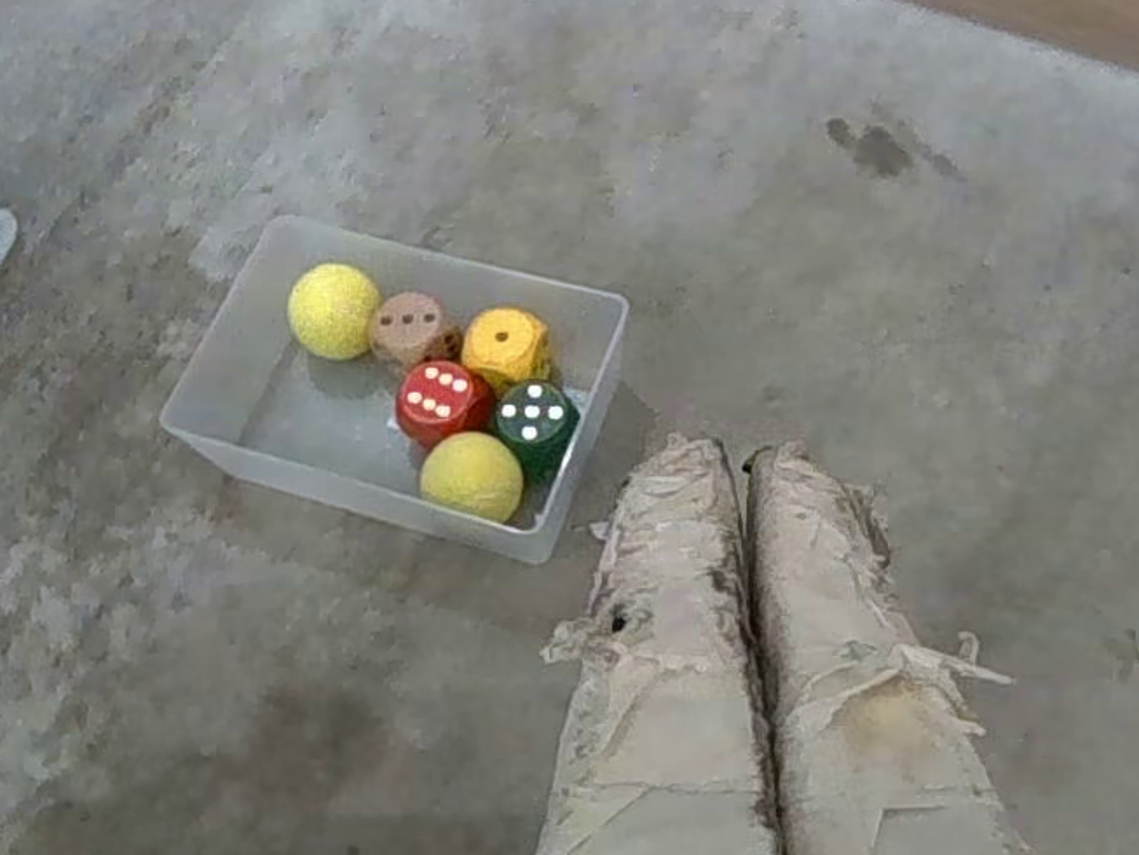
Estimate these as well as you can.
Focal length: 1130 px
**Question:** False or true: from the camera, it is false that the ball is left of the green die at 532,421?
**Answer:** false

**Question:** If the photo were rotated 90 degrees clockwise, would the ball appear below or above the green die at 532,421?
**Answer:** above

